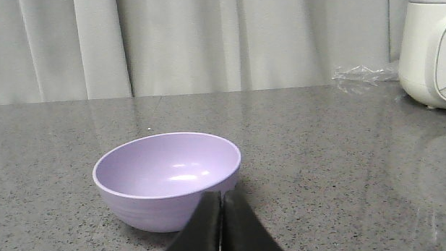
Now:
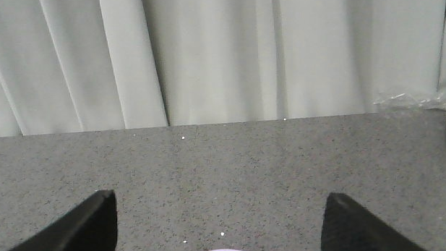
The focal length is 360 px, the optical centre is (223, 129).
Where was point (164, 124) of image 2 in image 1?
[128, 95]
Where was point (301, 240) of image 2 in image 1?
[260, 153]
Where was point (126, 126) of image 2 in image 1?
[89, 97]
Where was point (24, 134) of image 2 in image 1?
out of view
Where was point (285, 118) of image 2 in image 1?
[248, 90]
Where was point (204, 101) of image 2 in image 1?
[170, 74]
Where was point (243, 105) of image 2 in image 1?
[208, 77]
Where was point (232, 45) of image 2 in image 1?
[196, 15]
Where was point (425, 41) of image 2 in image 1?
[373, 15]
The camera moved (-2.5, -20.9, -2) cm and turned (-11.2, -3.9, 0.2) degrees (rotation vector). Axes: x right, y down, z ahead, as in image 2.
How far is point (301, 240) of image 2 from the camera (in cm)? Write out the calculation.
Match in image 1: (260, 153)
Lens distortion: small
Without the rotation = (260, 153) rotated by (11.2, 3.9, -0.2) degrees = (285, 82)
Disparity in y = 82 - 240 = -158 px
Pixels from centre = 82 - 129 = -47 px
Depth = (focal length * move down - pixels from centre * move ahead) / disparity = (360 * (-20.9) - (-47) * (-2)) / (-158) = (-7524 - 94) / (-158) = -7618 / (-158) = 48.2 cm
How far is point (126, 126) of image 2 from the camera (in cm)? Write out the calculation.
Match in image 1: (89, 97)
Lens distortion: small
Without the rotation = (89, 97) rotated by (11.2, 3.9, -0.2) degrees = (112, 26)
Disparity in y = 26 - 126 = -100 px
Pixels from centre = 26 - 129 = -103 px
Depth = (focal length * move down - pixels from centre * move ahead) / disparity = (360 * (-20.9) - (-103) * (-2)) / (-100) = (-7524 - 206) / (-100) = -7730 / (-100) = 77.3 cm
